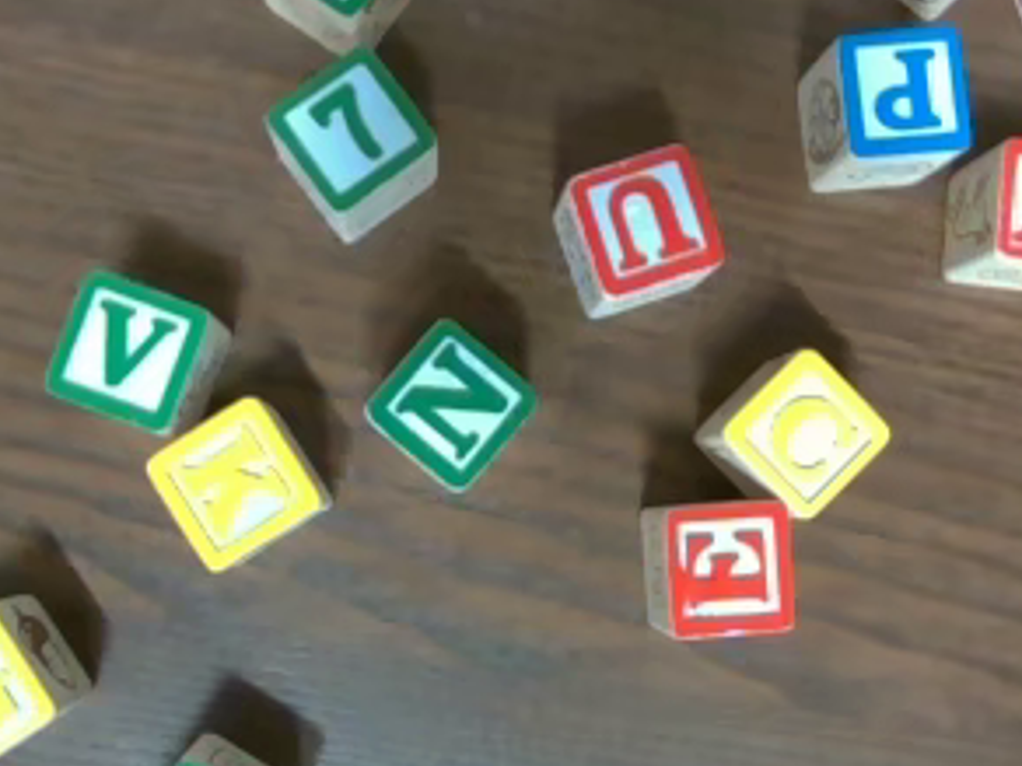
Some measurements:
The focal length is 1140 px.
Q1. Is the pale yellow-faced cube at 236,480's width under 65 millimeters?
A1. yes

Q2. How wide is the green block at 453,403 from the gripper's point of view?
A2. 30 millimeters

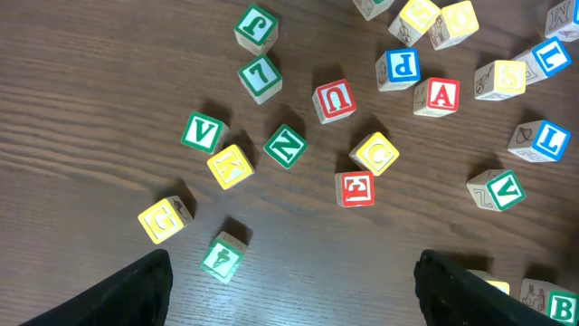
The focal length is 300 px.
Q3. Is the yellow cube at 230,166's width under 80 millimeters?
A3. yes

